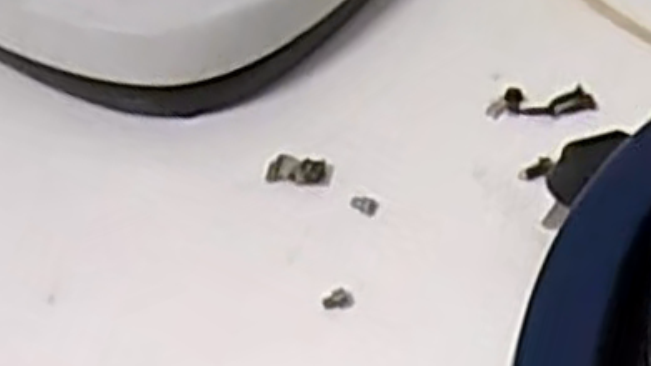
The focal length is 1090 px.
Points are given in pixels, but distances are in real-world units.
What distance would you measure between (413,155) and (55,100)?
0.13 m

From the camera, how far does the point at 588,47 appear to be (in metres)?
0.43

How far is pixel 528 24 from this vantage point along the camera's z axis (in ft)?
1.45

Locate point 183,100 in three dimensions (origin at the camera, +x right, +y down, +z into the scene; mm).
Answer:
(-51, -30, 391)

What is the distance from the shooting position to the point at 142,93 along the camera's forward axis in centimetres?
38.4

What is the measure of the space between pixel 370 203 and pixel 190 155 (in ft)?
0.22

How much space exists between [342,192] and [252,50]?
60 millimetres

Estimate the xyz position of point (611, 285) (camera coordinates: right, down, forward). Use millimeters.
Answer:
(66, 24, 253)

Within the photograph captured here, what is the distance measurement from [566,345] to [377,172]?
155 millimetres

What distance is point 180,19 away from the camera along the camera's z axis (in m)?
0.38

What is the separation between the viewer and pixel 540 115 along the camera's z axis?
0.41 m

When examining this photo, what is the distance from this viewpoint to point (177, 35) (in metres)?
0.37

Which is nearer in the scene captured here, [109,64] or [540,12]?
[109,64]

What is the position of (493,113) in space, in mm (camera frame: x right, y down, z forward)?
(62, -26, 406)

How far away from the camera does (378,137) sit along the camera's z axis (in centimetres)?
40.0

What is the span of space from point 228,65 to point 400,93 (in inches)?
2.75

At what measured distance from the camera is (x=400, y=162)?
1.287 ft

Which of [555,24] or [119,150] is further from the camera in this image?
[555,24]

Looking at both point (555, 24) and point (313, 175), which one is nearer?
point (313, 175)

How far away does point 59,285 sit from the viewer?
35.7 cm

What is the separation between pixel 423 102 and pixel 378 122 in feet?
0.07
